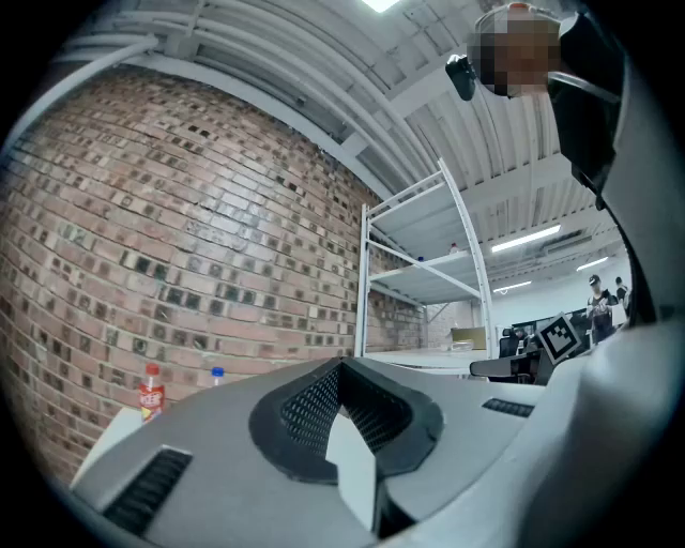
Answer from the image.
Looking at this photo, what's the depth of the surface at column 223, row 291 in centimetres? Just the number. 48.4
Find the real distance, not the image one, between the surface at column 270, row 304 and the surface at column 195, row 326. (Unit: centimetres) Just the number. 27.5
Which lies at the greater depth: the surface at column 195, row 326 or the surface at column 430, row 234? surface at column 430, row 234
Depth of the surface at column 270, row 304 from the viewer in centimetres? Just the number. 59.0
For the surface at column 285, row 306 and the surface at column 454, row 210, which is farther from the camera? surface at column 454, row 210
